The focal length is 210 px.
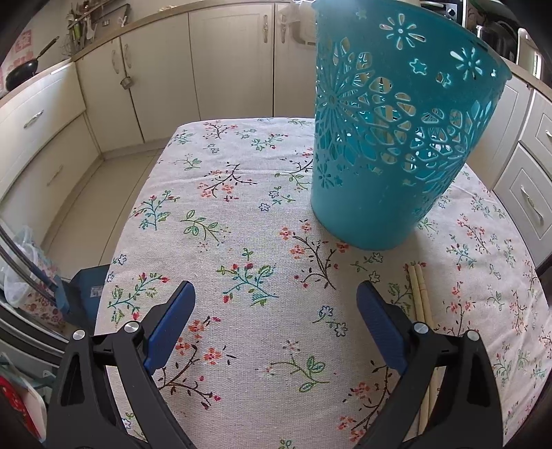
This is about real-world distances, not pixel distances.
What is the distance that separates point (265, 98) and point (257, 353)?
1.035 metres

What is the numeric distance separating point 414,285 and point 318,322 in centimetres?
8.2

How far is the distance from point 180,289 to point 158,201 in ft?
0.384

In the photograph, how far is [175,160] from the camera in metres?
0.221

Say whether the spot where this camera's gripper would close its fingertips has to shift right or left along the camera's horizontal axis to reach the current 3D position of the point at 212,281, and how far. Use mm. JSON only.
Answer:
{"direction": "left", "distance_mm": 42}

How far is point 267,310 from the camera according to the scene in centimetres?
12.5

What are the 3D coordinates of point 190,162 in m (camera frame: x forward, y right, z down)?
(0.218, -0.095, -0.069)

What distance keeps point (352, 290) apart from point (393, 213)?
5.9cm

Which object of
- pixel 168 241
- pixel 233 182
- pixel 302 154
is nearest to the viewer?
pixel 168 241

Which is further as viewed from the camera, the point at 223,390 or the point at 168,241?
the point at 168,241

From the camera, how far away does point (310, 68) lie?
30.17 inches

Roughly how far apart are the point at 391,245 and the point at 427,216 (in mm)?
78

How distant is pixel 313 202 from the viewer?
0.178m

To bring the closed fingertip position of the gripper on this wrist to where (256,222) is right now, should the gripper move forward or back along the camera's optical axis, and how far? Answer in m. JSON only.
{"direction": "forward", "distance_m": 0.040}

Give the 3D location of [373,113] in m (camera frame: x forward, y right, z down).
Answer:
(0.081, 0.045, -0.051)

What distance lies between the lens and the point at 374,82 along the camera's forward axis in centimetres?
6.9

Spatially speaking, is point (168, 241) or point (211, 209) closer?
point (168, 241)

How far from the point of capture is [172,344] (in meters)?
0.077

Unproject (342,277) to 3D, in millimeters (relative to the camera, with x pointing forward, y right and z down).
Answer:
(141, 48, 37)

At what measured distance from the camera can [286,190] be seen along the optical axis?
0.642 feet

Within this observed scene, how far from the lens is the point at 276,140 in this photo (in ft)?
0.832

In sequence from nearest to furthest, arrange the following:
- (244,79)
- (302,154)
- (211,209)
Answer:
(211,209), (302,154), (244,79)

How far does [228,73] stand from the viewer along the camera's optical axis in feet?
2.542

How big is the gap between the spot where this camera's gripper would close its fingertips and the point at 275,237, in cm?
4.0

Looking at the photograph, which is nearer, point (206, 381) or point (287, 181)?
point (206, 381)

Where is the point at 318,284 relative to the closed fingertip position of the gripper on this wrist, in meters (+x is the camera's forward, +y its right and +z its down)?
(0.007, 0.030, 0.006)

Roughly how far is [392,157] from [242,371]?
140mm
